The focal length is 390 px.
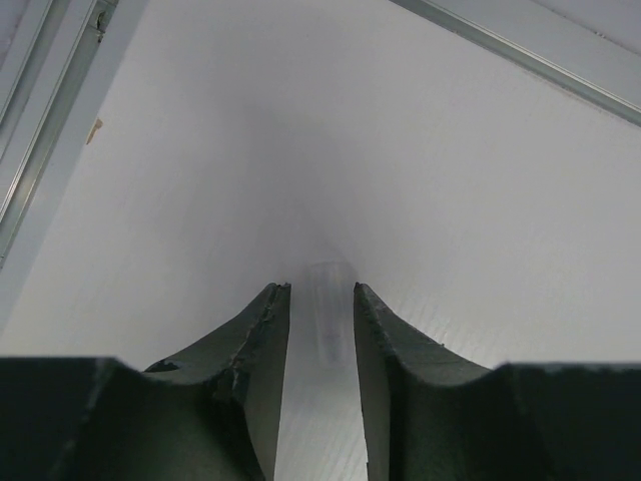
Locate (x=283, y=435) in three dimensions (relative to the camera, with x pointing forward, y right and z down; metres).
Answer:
(0.157, -0.015, 0.077)

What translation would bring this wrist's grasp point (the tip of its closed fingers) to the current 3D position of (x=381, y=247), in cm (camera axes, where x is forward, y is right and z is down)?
(0.5, 2.3, -1.7)

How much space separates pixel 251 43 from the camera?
0.489ft

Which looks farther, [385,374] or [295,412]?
[295,412]

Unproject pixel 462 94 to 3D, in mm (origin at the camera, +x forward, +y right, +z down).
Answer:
(152, 55, -58)

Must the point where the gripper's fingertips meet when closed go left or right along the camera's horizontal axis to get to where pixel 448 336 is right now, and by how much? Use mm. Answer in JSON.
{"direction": "right", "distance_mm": 51}

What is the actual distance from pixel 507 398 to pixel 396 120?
0.445 ft

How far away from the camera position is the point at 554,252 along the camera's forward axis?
15.6 centimetres

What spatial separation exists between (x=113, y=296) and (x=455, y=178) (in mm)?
141

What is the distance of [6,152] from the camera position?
0.160m

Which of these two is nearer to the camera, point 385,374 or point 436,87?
point 385,374

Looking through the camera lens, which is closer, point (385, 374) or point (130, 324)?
point (385, 374)

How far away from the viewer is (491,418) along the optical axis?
0.108 feet

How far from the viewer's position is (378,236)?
154 millimetres

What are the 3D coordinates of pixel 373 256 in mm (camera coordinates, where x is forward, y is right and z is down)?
(154, 20, 4)

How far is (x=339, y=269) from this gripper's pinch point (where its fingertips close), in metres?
0.012

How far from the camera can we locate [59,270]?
15.1 cm

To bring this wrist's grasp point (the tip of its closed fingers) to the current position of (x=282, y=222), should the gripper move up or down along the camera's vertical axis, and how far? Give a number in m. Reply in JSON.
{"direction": "up", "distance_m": 0.026}

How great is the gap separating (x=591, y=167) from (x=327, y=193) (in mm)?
106

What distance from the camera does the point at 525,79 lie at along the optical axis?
0.500ft

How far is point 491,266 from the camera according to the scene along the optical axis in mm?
156

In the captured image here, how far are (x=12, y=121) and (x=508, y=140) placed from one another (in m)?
0.202

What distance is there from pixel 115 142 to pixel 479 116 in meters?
0.141

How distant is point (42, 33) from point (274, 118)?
0.106 metres

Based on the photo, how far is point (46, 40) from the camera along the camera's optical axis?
6.33 inches
